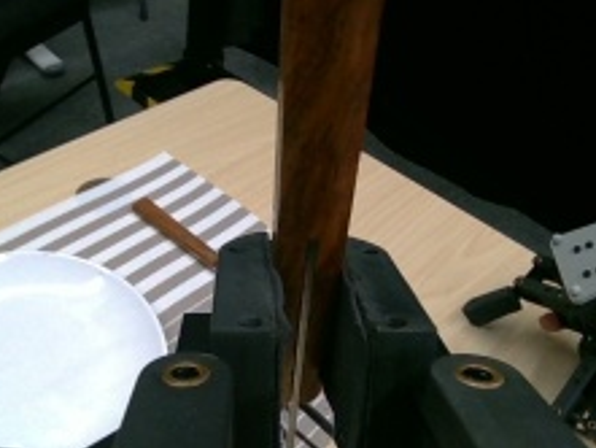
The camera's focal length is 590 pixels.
> Where in the image can you see a brown handle?
(333, 106)
> Please compute the straight-line distance between the point at (22, 184) and the point at (103, 9). Round it.
184 centimeters
